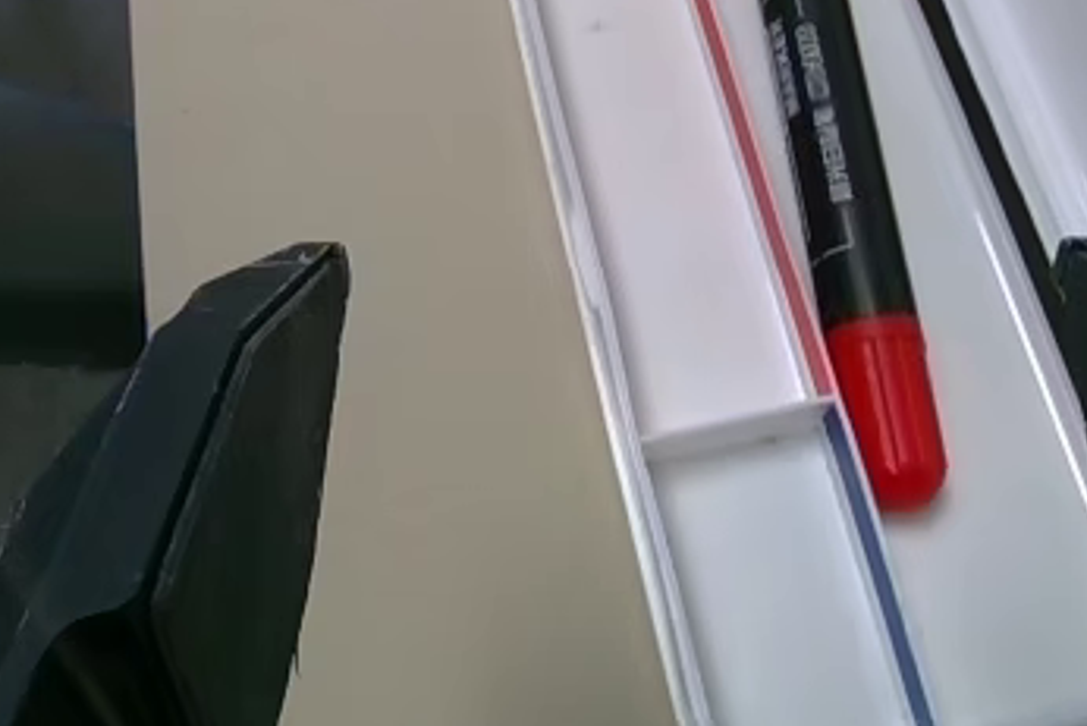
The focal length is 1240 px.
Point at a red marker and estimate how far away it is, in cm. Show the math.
Pixel: (862, 287)
Edge pixels: (805, 221), (891, 203)
Size in the image = √((891 − 805)² + (221 − 203)²) = 88 px
Physical size ≈ 1.7 cm
Depth = focal length × physical size / size in the image = 1240 × 1.7 / 88 = 24.0 cm
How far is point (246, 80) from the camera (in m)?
0.261
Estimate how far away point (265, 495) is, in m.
0.098
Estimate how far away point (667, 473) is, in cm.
22.4
